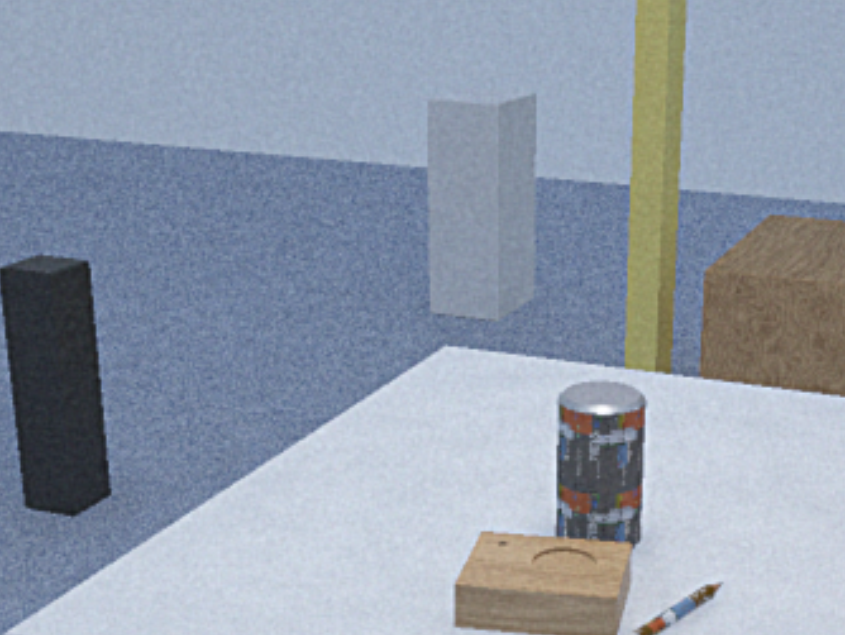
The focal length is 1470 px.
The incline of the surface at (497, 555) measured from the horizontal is 0 degrees.
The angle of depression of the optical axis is 16 degrees.
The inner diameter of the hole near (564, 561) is 4cm.
